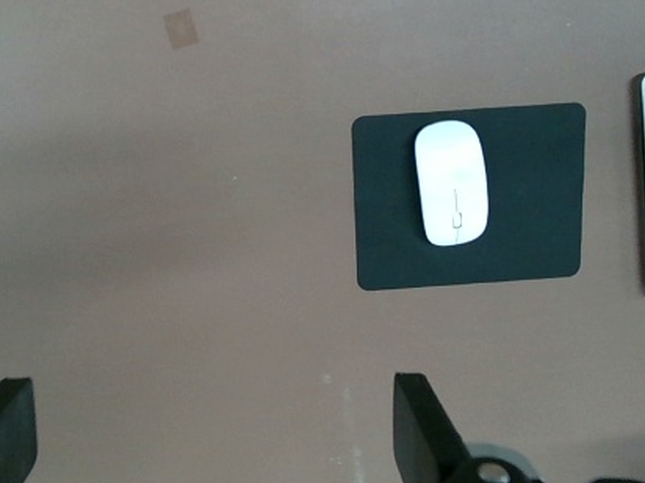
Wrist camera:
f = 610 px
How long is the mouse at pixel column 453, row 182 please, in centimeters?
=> about 11.1 centimeters
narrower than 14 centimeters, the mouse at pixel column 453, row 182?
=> yes
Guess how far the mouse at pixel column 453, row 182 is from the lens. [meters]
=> about 0.523 meters
